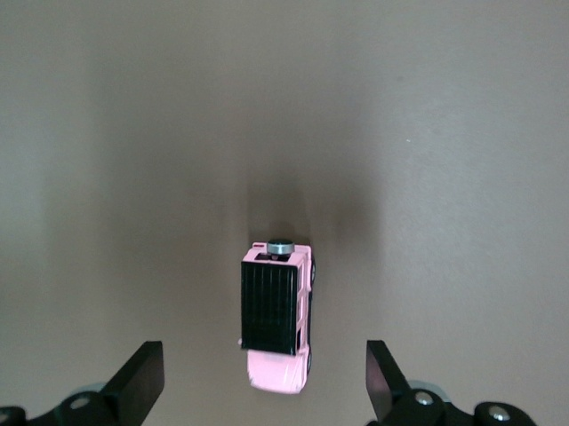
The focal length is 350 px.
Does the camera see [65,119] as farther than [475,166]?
Yes

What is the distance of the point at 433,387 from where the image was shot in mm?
283

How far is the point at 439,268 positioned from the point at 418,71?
0.15m

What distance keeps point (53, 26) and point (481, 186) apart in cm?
39.7

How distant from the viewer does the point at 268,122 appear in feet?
0.93

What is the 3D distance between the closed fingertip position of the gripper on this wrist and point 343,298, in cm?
13.9

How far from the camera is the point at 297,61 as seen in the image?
0.27 metres

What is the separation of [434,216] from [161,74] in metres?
0.26

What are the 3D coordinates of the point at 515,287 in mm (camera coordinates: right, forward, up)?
(173, 259, -54)

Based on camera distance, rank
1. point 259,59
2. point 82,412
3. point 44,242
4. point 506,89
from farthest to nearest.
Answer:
point 44,242 > point 259,59 > point 506,89 > point 82,412

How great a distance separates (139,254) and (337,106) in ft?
0.75

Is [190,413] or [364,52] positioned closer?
[364,52]

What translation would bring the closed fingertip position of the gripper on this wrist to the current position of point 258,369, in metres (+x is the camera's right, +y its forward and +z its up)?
(-0.014, 0.119, -0.064)

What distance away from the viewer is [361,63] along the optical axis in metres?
0.26

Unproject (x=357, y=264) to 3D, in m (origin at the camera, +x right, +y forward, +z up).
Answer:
(0.058, 0.284, -0.040)

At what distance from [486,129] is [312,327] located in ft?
0.68

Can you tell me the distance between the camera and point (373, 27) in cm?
25.6

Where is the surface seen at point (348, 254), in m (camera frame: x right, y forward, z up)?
(0.050, 0.285, -0.031)

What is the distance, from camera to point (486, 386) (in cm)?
27.3

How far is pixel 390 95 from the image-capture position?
10.24 inches

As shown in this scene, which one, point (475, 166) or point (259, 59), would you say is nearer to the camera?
point (475, 166)

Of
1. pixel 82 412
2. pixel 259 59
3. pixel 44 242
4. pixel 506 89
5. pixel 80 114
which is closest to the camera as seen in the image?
pixel 82 412

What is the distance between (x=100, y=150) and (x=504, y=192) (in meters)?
0.35

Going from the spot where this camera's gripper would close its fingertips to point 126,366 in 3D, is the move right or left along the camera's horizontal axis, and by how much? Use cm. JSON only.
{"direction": "left", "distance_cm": 4.9}

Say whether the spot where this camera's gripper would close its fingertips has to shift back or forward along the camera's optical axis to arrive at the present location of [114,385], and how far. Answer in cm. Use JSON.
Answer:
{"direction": "back", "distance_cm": 4.9}

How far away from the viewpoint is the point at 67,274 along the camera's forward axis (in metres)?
0.35

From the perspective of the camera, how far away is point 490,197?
0.25 meters
